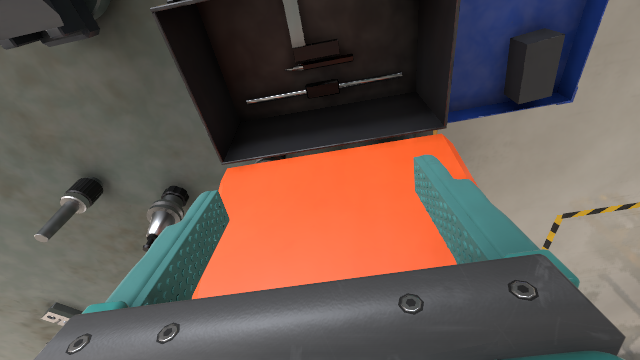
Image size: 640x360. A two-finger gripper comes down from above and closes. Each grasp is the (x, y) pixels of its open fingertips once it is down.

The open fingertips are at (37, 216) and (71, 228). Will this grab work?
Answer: Yes

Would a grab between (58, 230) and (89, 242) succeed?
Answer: No

